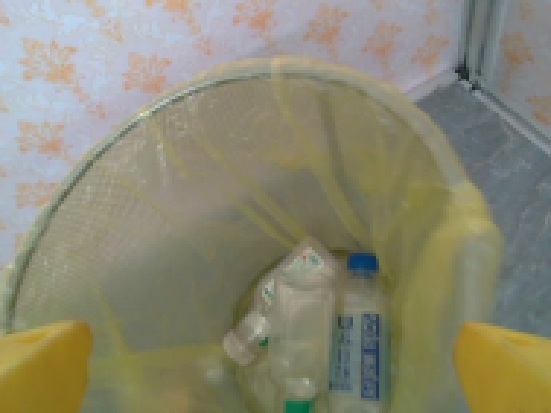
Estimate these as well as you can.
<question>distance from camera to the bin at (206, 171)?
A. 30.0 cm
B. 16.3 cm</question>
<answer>A. 30.0 cm</answer>
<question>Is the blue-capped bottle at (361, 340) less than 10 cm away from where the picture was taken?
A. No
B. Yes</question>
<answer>A. No</answer>
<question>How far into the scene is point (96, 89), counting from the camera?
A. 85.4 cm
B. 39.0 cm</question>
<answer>B. 39.0 cm</answer>
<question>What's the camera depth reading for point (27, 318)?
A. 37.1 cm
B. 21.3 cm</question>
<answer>B. 21.3 cm</answer>
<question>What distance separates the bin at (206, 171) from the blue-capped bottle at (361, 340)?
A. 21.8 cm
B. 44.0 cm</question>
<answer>A. 21.8 cm</answer>
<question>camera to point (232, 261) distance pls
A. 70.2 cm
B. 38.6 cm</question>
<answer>B. 38.6 cm</answer>
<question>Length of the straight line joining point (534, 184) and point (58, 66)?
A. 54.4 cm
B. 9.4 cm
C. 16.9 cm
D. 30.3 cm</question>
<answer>A. 54.4 cm</answer>
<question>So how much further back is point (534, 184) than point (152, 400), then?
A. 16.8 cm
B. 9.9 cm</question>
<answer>A. 16.8 cm</answer>
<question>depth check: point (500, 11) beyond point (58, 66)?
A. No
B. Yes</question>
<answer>B. Yes</answer>
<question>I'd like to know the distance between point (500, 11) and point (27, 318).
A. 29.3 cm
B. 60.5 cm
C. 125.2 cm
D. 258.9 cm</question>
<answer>B. 60.5 cm</answer>
